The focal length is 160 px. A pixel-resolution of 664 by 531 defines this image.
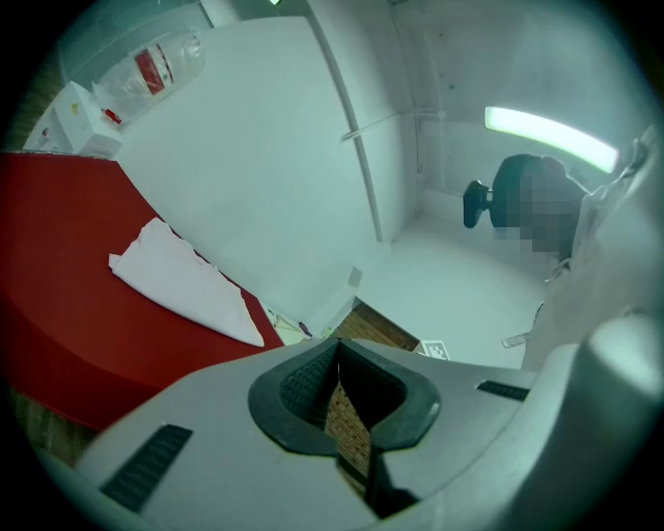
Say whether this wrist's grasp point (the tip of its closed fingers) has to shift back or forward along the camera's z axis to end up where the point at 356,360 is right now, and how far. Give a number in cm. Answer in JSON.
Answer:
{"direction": "back", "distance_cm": 2.5}

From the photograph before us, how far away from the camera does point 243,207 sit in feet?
2.618

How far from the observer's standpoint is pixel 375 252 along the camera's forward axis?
186.0cm

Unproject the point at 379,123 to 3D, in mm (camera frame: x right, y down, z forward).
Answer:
(376, -1215, 1086)

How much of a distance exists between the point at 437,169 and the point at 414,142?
45.5 centimetres

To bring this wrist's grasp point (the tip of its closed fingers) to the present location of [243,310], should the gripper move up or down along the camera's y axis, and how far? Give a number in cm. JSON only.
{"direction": "down", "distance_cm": 17.7}

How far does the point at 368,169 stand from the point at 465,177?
1.292 m

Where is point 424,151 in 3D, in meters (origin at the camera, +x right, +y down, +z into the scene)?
(1.115, -1.391, 1.580)

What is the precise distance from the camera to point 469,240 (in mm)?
1701

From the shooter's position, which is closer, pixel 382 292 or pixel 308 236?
pixel 308 236

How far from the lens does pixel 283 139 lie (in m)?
0.768

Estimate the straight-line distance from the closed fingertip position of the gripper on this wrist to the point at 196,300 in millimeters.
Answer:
558

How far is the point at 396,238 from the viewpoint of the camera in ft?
6.835

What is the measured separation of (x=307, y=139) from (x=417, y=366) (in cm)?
118.5

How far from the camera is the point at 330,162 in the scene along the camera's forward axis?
104.3 centimetres

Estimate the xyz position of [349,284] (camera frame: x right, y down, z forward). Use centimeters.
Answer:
(15.2, 26.8, 183.3)

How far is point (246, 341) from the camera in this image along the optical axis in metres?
0.496

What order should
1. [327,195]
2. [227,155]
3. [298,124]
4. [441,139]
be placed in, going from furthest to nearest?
[441,139]
[327,195]
[298,124]
[227,155]

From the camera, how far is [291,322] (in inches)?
52.01

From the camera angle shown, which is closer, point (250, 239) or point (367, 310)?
point (250, 239)

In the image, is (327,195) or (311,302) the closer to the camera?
(327,195)

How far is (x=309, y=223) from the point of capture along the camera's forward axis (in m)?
1.159

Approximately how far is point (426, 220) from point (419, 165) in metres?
0.804

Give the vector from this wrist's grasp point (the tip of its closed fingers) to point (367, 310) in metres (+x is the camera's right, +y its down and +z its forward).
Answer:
(0.362, 0.517, 1.662)

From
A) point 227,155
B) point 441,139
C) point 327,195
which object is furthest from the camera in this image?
point 441,139

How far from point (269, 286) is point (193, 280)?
0.686m

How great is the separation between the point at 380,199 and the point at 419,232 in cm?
90.9
